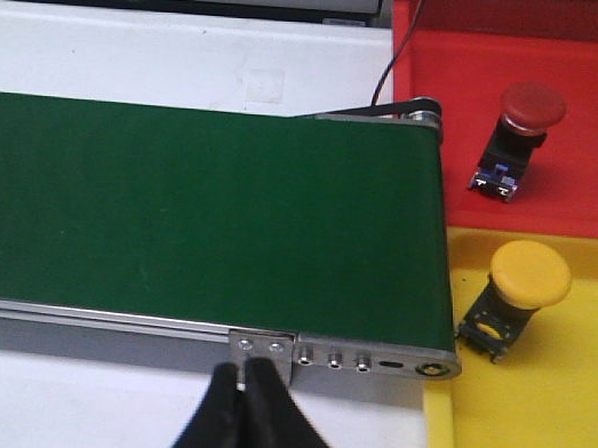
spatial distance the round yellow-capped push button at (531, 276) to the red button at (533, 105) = 124 mm
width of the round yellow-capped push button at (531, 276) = 37 mm
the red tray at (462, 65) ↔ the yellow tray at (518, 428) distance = 307 mm
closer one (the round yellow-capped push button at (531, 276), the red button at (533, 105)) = the round yellow-capped push button
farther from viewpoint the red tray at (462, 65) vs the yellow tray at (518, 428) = the red tray
